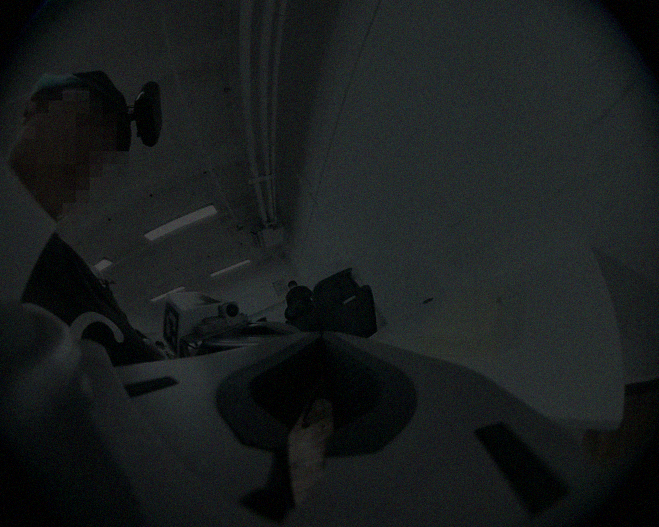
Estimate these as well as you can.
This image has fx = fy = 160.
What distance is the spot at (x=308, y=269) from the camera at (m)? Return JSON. {"result_m": 3.68}
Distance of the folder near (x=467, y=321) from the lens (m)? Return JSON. {"result_m": 0.38}
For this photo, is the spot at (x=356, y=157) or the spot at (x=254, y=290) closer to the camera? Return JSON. {"result": "spot at (x=356, y=157)"}
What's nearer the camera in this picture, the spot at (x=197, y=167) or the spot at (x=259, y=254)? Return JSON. {"result": "spot at (x=197, y=167)"}
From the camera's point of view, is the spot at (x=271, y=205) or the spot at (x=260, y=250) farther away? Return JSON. {"result": "spot at (x=260, y=250)"}
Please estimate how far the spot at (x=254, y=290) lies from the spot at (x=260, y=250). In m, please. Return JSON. {"result_m": 1.24}
